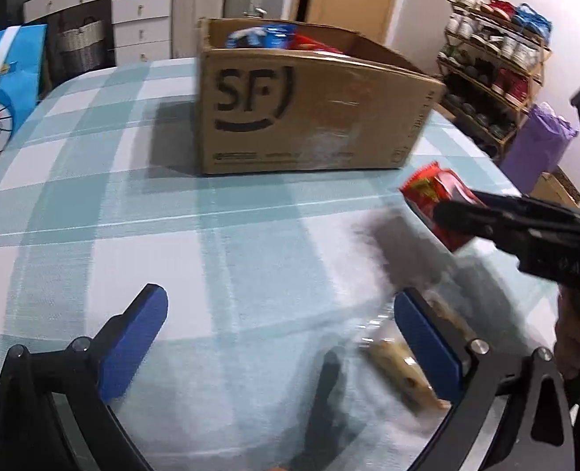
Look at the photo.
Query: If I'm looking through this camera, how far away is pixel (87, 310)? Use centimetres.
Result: It's roughly 15.5 cm from the lens.
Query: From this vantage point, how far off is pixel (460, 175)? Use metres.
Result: The depth is 0.341 m.
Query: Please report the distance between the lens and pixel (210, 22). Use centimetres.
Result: Approximately 26.2 cm.
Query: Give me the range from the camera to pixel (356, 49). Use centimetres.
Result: 34.6 cm, roughly.
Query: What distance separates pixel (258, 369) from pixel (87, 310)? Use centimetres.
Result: Estimated: 13.0 cm.
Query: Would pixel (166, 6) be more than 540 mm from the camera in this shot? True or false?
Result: True.
